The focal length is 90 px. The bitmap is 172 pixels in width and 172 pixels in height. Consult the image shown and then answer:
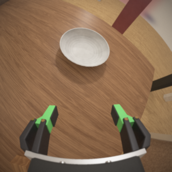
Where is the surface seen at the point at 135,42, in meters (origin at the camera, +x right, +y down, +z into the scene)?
(1.107, -0.977, 1.555)

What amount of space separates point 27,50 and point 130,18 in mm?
1500

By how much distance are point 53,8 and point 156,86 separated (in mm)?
1538

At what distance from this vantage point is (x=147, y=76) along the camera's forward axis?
36.9 centimetres

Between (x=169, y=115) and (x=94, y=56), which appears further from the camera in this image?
(x=169, y=115)

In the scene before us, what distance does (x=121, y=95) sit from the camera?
29.8 cm

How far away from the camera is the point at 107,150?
0.236 metres

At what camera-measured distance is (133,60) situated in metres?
0.365

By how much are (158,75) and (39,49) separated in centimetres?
226.5

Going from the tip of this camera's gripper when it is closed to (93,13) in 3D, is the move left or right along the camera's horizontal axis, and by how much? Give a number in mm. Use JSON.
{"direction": "right", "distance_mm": 161}

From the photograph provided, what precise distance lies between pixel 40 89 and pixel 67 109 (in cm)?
9.9

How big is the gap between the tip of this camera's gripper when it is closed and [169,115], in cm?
256.8

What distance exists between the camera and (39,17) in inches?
11.67

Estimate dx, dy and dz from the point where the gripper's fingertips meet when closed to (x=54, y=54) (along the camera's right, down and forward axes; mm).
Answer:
(-104, -145, 145)

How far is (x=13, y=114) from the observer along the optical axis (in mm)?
190

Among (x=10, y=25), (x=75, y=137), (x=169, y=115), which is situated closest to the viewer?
(x=75, y=137)

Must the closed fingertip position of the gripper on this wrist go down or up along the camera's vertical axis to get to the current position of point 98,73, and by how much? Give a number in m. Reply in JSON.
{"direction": "up", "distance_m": 0.079}

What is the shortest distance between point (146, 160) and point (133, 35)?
249.9 centimetres

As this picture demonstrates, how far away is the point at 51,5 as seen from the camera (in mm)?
338

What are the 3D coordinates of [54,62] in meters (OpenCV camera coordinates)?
(-0.102, -0.076, 0.264)

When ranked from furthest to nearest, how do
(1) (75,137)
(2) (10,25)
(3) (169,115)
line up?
(3) (169,115), (2) (10,25), (1) (75,137)

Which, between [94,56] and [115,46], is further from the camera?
[115,46]

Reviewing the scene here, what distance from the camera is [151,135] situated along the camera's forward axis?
897 millimetres

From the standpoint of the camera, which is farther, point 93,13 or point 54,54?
point 93,13

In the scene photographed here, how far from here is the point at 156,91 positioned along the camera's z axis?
1367 mm

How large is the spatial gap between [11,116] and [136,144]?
307mm

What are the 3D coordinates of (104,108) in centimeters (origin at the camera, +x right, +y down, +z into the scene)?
(6.1, 7.2, 27.0)
